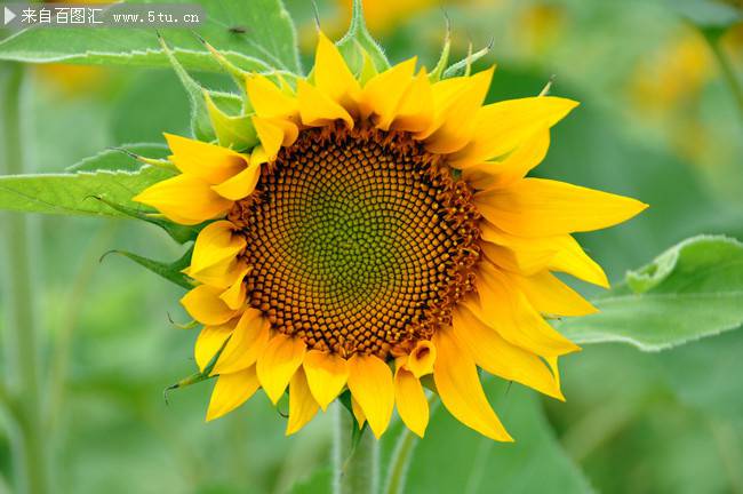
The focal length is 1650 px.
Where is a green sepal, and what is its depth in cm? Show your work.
Location: (157, 221)
Opposite edges: (93, 197), (196, 237)
Size in pixels = sqrt((196 - 93)**2 + (237 - 197)**2) = 110 px
Real size ~ 4.4 cm
Distance from the camera = focal length * real size / size in pixels = 1650 * 4.4 / 110 = 66.0 cm
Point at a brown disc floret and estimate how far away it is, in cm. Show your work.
Location: (357, 240)
Opposite edges: (229, 215), (473, 263)
Size in pixels = sqrt((473 - 229)**2 + (263 - 215)**2) = 249 px
Real size ~ 10.3 cm
Distance from the camera = focal length * real size / size in pixels = 1650 * 10.3 / 249 = 68.3 cm
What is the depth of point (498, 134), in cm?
64.2
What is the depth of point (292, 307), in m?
0.682
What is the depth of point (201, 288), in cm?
64.6
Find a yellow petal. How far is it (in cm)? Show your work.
Location: (552, 208)
Opposite edges: (477, 206), (644, 208)
Size in pixels = sqrt((644 - 477)**2 + (208 - 206)**2) = 167 px
Real size ~ 6.5 cm
Distance from the camera = focal length * real size / size in pixels = 1650 * 6.5 / 167 = 64.2 cm
